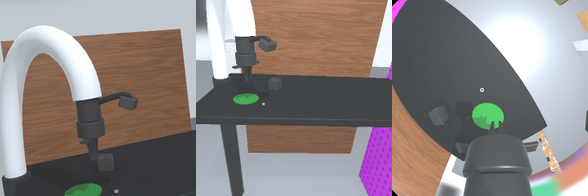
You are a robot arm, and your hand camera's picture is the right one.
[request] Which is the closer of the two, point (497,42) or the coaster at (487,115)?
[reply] the coaster at (487,115)
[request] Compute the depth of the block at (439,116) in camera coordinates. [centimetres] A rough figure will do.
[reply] 23 cm
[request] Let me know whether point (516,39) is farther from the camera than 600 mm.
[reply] yes
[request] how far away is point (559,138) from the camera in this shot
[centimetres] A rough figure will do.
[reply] 145 cm
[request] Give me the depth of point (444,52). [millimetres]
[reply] 199 mm
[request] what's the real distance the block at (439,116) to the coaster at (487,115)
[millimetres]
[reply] 154 mm
